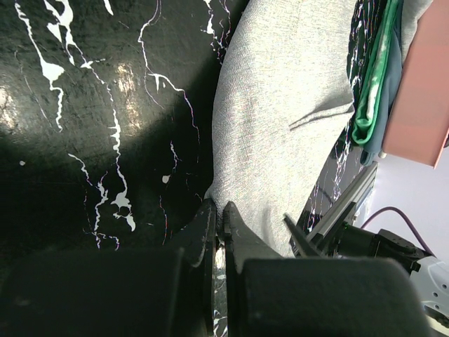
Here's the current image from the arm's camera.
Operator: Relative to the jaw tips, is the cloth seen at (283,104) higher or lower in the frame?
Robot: In the frame, the cloth seen at (283,104) appears higher than the jaw tips.
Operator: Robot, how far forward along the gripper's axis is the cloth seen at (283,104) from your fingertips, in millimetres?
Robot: Still 134 millimetres.
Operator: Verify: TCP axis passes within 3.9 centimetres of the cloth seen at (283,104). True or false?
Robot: False.
